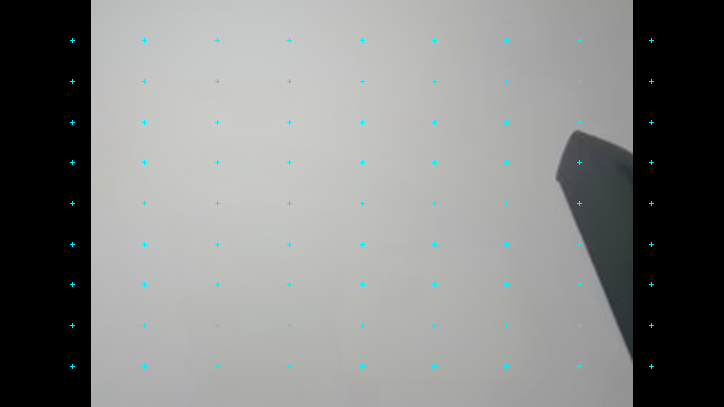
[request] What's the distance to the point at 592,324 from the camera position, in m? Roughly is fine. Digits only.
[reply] 0.29
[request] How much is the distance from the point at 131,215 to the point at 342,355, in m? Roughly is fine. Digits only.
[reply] 0.11
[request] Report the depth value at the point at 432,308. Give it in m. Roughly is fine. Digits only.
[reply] 0.29
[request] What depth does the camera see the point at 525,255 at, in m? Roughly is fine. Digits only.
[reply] 0.31
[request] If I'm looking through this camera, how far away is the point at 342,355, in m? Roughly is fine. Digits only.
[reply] 0.27
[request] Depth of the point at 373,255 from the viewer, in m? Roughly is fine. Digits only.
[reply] 0.30
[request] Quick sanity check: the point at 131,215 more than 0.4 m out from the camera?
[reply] no
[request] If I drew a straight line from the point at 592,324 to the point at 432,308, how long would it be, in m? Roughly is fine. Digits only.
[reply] 0.06
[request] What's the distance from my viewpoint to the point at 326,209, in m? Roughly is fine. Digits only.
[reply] 0.32
